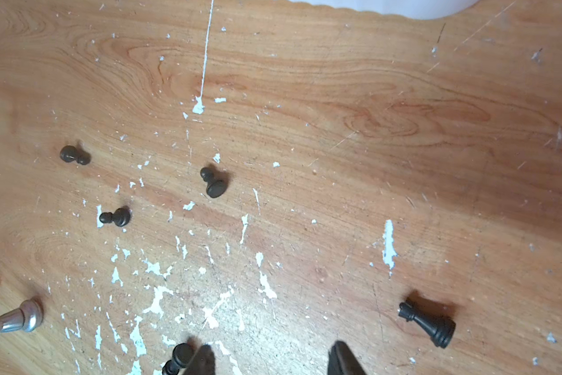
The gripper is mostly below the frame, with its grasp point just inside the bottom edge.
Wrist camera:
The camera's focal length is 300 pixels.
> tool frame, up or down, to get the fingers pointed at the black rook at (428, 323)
down
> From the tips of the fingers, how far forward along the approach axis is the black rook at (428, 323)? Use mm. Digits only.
60
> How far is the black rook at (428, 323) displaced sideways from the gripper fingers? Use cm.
right by 8.8
